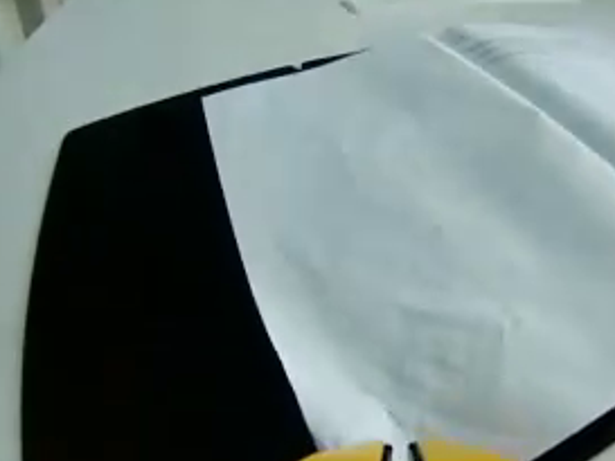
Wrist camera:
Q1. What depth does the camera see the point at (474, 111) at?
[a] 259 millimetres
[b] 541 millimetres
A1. a

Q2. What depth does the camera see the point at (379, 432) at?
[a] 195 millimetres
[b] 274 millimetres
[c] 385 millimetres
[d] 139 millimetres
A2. d

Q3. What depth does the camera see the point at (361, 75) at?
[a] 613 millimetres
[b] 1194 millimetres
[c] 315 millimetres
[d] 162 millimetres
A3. c

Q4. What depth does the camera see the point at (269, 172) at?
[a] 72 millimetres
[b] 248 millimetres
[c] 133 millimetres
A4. b

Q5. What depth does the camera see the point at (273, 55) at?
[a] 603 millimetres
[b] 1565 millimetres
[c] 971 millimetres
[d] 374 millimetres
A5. d

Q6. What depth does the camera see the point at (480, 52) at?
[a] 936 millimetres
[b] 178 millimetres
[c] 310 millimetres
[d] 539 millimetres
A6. c

